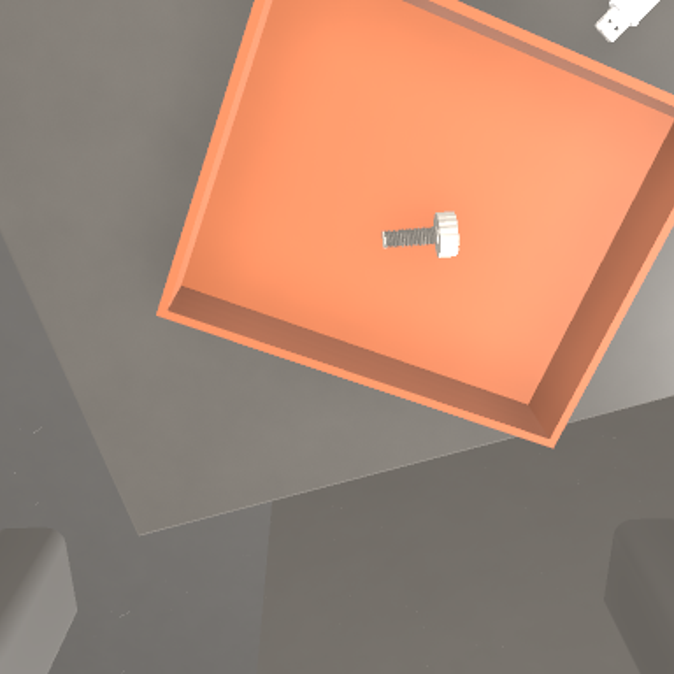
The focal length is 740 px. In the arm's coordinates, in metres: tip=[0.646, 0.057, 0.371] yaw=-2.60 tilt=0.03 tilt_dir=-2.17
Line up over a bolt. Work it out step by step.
Bolt: at (429, 236)
Where the gripper would land: (318, 180)
Error right in the picture ~ 0.058 m
Error up in the picture ~ -0.027 m
Picture right, in the arm's axes = (cos(yaw), sin(yaw)) = (cos(-2.60), sin(-2.60)) = (-0.857, -0.516)
Picture up, in the arm's axes = (-sin(yaw), cos(yaw)) = (0.516, -0.857)
Move = error right * picture right + error up * picture up = 0.058 * (-0.857, -0.516) + (-0.027) * (0.516, -0.857) = (-0.064, -0.007) m
Target = tip + move = (0.646, 0.057) + (-0.064, -0.007) = (0.582, 0.050) m
Length of the move = sqrt((-0.064)**2 + (-0.007)**2) = 0.064 m
Lined up to begin with (within 0.02 m)? 0.064 >= 0.02, so no
